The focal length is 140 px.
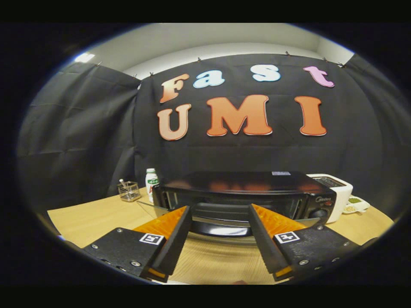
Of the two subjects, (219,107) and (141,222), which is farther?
(219,107)

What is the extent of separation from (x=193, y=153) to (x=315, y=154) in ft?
2.87

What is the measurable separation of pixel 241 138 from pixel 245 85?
468 mm

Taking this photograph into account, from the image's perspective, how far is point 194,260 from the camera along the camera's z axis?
20.6 centimetres

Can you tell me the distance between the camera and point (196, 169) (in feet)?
3.44

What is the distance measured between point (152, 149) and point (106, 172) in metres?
0.51

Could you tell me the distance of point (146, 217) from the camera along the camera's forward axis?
430 mm

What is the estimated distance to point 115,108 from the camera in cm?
108.9

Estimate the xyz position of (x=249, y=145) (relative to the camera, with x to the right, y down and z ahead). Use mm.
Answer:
(288, -68, 892)

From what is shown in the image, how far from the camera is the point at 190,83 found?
1.10 m

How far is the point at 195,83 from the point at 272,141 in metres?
0.85

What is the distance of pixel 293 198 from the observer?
0.608 feet

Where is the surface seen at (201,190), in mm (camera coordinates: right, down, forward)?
(-9, 73, 235)

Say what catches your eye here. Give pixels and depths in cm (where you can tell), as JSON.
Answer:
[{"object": "clear container", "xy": [129, 191]}, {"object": "pale wooden table", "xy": [87, 220]}, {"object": "white appliance", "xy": [338, 192]}, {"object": "green label", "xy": [151, 181], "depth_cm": 61.3}, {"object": "small white dish", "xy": [355, 204]}, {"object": "black toaster oven", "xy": [243, 195], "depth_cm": 21.2}]

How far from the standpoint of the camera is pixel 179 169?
3.653 feet

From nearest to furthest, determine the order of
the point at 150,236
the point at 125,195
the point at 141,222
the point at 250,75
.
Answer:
the point at 150,236
the point at 141,222
the point at 125,195
the point at 250,75

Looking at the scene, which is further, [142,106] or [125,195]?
[142,106]

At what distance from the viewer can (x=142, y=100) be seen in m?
1.27
